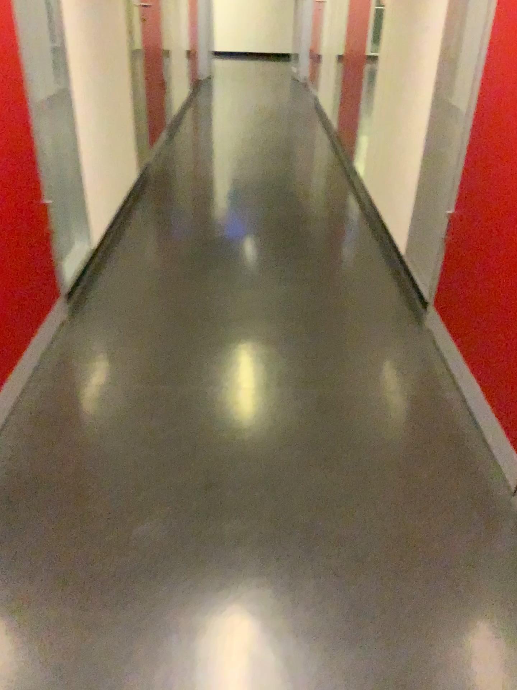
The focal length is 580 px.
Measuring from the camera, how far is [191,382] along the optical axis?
2.02m

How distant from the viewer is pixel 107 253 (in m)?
2.97

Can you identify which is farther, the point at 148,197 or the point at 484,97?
the point at 148,197

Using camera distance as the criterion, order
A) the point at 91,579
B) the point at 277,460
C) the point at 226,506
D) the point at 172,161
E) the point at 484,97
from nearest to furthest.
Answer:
the point at 91,579 < the point at 226,506 < the point at 277,460 < the point at 484,97 < the point at 172,161

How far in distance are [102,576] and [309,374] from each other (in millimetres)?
1015

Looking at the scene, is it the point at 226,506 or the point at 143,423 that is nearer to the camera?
the point at 226,506

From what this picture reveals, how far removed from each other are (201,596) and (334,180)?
335 cm

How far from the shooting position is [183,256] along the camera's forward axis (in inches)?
117

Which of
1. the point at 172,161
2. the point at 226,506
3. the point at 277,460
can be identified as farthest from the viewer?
the point at 172,161

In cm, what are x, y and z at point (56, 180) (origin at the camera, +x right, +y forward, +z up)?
(-89, 256, 70)

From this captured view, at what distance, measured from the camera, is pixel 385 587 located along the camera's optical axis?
1347 mm

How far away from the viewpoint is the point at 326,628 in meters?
1.25

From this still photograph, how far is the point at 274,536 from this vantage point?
1459 millimetres

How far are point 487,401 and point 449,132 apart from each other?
1.05 meters

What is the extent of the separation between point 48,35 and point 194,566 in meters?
2.11

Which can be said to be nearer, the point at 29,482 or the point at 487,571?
the point at 487,571

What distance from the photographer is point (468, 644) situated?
124cm

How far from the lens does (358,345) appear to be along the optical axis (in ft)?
7.46

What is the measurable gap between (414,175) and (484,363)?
113cm

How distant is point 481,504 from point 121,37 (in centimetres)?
301

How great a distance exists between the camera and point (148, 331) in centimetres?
231

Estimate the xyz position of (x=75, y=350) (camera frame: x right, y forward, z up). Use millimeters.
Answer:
(-683, 2164, -48)

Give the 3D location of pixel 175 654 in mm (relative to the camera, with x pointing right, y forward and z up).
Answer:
(-171, 1194, -657)
